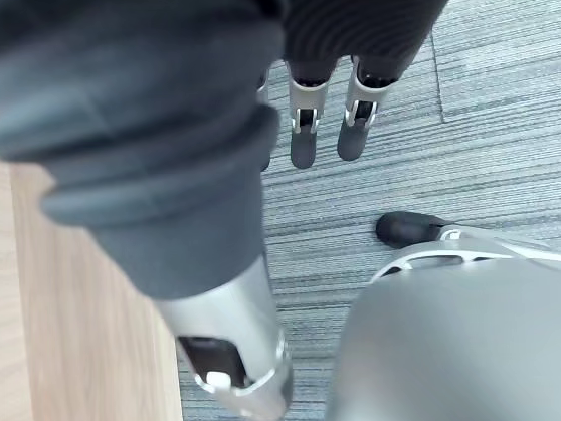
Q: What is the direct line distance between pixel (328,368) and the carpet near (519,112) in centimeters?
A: 56.2 centimetres
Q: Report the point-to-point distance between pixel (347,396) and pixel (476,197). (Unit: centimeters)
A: 50.9 centimetres
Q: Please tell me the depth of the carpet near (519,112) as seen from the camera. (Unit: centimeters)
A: 53.6 centimetres
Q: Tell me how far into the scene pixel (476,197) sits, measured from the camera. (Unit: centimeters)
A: 54.1 centimetres
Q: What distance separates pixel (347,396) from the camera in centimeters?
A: 14.7 centimetres
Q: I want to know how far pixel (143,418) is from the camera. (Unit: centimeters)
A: 58.8 centimetres
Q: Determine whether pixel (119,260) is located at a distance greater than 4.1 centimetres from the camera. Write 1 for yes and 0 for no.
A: 1
